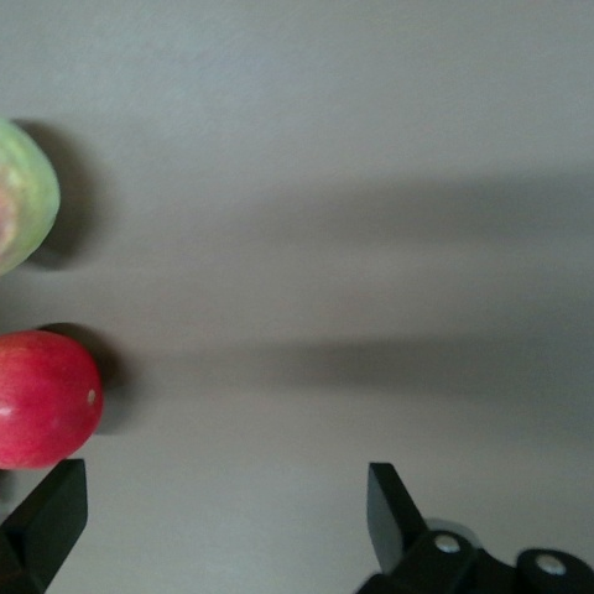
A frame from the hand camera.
**Question:** How much more must the gripper move forward for its fingers to be level with the apple (centimeters)?
**Answer:** 7.8

**Question:** Should you shift left or right to be lined up with the apple?
**Answer:** left

